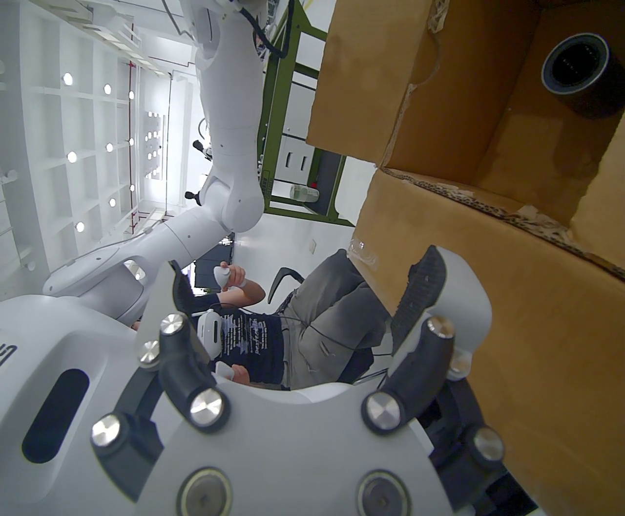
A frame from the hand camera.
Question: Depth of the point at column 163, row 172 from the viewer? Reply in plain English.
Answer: Its depth is about 6323mm.

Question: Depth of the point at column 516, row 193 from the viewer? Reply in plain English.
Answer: Its depth is about 257mm.

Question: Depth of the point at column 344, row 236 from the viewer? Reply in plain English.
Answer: Its depth is about 1874mm.

